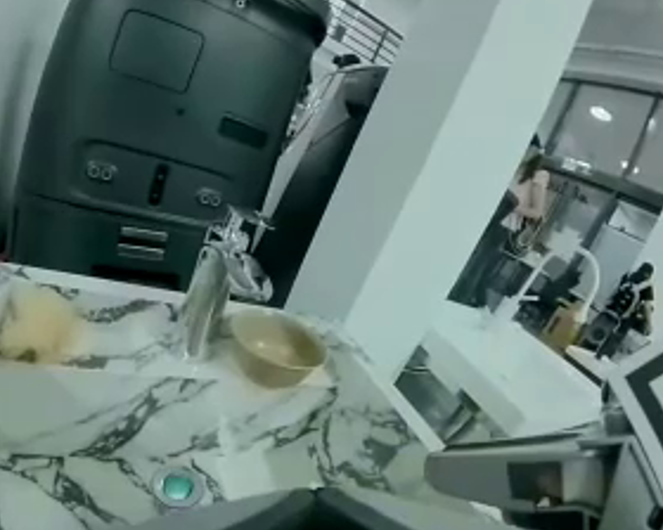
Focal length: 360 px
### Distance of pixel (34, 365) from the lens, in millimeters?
250 mm

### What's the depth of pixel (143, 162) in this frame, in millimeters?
663 mm

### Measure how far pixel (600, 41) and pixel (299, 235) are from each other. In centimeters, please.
583 cm

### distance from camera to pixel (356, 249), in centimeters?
65 cm

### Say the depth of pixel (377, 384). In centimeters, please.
40 cm

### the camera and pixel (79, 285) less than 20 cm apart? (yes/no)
no

